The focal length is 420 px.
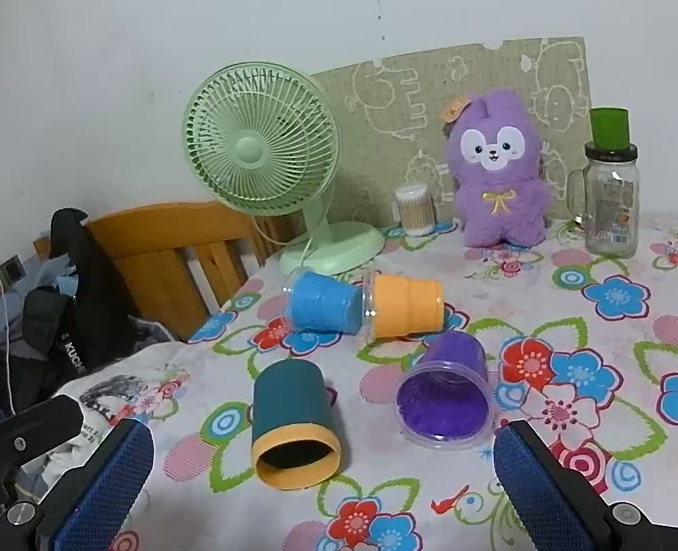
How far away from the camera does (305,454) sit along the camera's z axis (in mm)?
319

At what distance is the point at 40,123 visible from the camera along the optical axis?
908mm

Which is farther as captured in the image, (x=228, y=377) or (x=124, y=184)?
(x=124, y=184)

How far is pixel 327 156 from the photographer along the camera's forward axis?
52.1 centimetres

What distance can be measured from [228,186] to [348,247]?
0.206m

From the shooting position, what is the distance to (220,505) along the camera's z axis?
0.961 ft

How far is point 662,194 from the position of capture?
1.680 feet

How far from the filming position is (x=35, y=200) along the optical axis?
3.528 feet

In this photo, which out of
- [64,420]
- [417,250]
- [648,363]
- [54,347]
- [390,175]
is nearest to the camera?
[64,420]

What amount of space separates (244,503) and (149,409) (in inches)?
7.88

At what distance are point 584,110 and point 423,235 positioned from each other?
0.333 m

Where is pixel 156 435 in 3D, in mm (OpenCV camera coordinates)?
(-191, 166, 385)

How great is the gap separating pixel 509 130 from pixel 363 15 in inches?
11.20

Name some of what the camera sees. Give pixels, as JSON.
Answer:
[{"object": "floral tablecloth", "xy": [666, 514]}]

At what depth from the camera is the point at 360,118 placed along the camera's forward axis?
2.152ft

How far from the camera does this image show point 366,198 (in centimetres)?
72.5

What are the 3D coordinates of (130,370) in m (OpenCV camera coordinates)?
(-0.394, 0.175, 0.707)

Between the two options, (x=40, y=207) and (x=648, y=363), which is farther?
(x=40, y=207)
